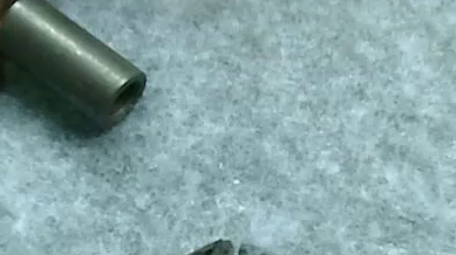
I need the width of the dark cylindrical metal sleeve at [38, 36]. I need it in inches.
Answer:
0.6 inches
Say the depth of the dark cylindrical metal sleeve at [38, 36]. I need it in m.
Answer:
0.128 metres
